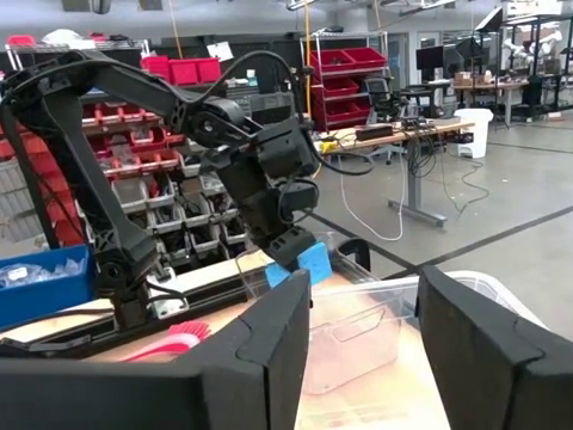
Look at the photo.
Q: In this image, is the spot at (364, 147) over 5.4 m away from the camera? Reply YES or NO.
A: NO
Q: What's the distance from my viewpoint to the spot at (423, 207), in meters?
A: 3.36 m
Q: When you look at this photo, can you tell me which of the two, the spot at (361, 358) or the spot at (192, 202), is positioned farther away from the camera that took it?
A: The spot at (192, 202)
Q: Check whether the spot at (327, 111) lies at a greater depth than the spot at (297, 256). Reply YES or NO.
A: YES
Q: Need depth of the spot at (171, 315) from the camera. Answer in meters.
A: 0.65 m
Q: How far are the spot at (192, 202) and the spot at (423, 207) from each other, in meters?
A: 2.06 m
